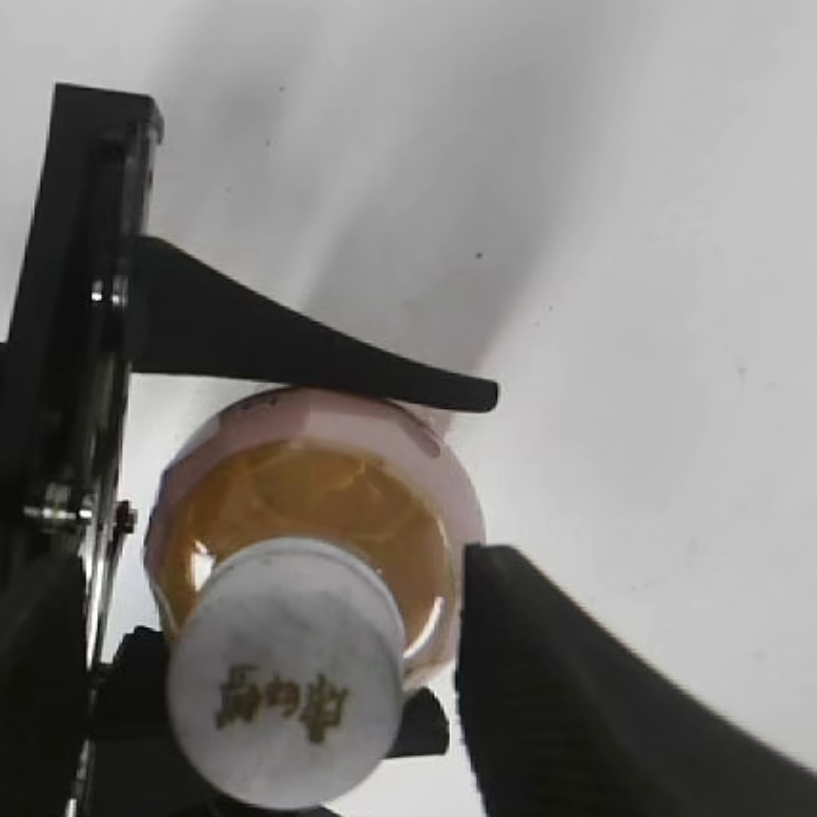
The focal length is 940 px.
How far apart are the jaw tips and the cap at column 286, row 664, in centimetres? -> Around 0.7cm to the cap at column 286, row 664.
